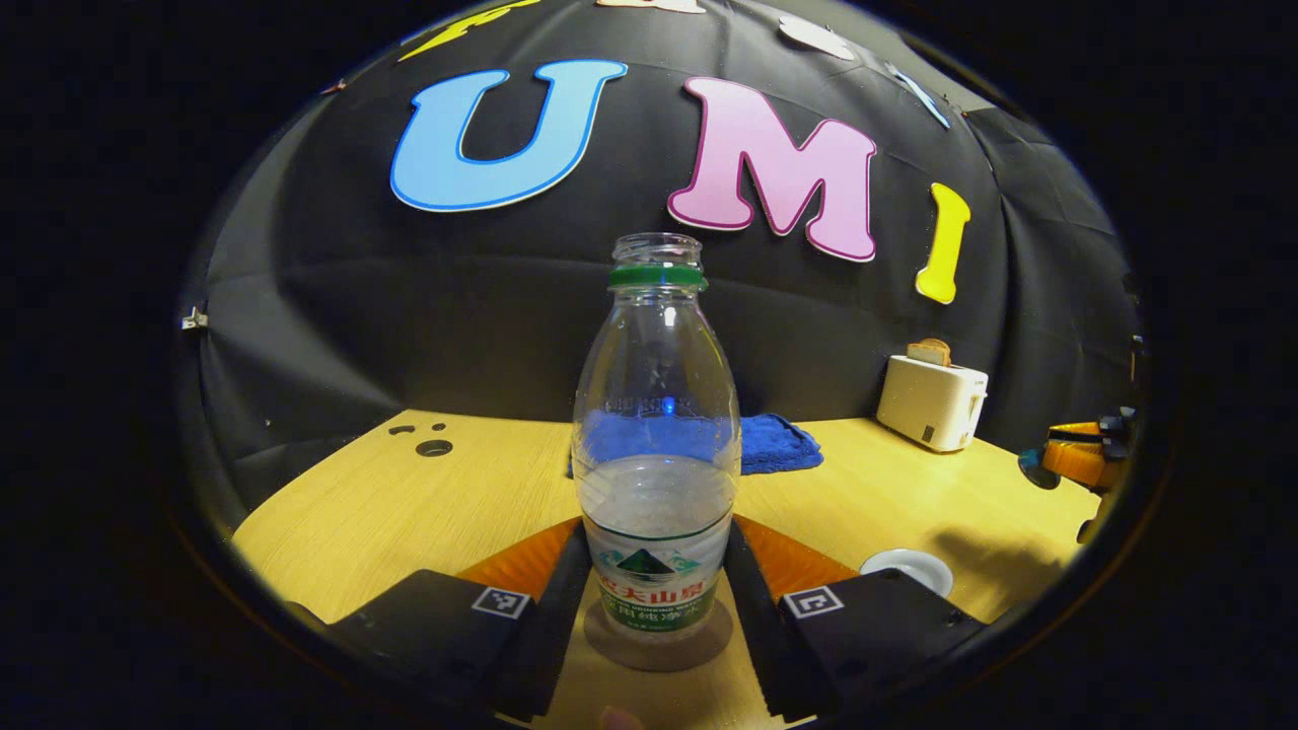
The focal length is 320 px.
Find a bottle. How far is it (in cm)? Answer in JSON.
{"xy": [655, 412], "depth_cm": 9.2}
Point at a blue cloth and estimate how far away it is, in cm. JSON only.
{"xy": [782, 449], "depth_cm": 39.0}
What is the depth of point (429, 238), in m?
0.304
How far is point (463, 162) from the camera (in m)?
0.264
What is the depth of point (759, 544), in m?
0.104
